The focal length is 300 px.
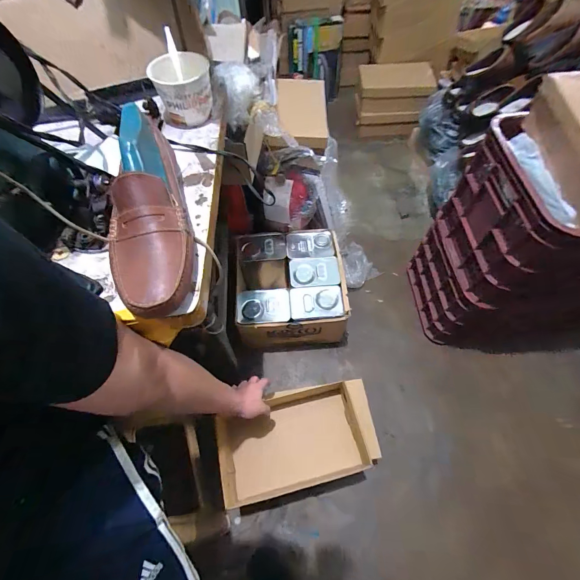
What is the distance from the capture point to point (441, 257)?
934 mm

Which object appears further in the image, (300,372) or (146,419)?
(300,372)

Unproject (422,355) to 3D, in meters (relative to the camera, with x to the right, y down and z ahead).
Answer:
(0.463, 0.227, 1.031)

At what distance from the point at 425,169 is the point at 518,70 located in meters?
0.428

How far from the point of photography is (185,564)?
1.215 ft

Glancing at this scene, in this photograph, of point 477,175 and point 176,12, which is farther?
point 477,175

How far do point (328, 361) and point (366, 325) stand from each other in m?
0.212

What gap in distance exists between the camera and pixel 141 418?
0.611 metres

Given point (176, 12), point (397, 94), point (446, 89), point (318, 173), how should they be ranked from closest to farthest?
1. point (176, 12)
2. point (318, 173)
3. point (446, 89)
4. point (397, 94)

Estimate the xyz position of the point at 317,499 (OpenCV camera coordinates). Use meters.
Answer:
(0.078, 0.593, 0.836)

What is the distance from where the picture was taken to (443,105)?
1.277 meters

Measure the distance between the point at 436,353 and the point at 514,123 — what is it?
692mm

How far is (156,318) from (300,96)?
989 millimetres

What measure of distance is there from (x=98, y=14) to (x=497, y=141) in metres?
0.807

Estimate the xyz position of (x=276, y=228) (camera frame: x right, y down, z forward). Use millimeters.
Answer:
(-48, -212, 1016)

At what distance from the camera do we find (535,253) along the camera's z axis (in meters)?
0.595

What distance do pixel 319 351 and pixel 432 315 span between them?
40.5 cm

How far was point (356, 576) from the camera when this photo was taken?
0.735 metres

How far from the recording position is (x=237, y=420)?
81.9 cm

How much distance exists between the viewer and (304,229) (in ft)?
3.340

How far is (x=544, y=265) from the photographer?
0.598 m

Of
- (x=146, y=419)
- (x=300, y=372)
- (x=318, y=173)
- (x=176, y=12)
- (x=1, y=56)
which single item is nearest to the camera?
(x=1, y=56)

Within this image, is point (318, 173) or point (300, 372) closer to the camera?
point (318, 173)
